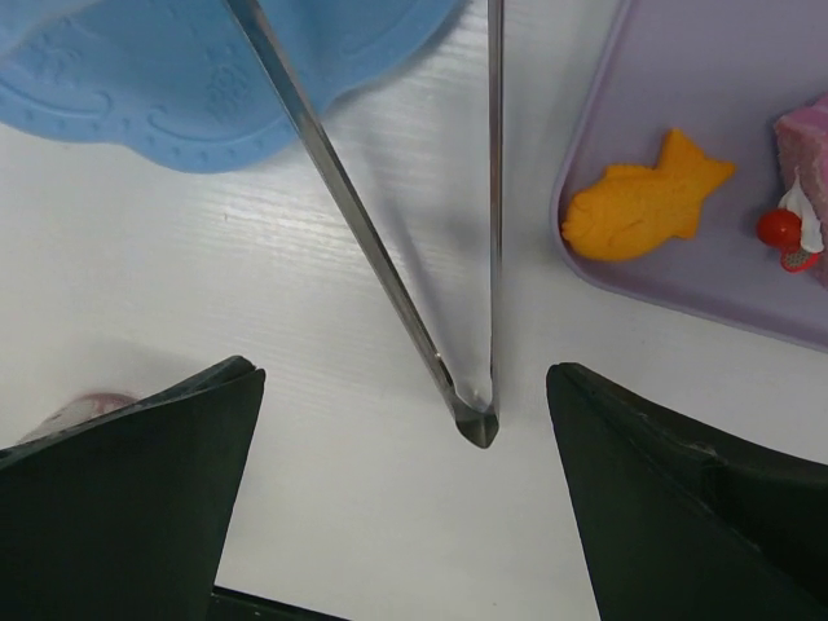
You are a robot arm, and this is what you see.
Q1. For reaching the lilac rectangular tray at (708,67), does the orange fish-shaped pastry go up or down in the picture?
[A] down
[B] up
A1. [B] up

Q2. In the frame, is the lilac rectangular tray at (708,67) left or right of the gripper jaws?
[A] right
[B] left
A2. [A] right

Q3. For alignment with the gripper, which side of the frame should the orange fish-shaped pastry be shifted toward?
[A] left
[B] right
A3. [A] left

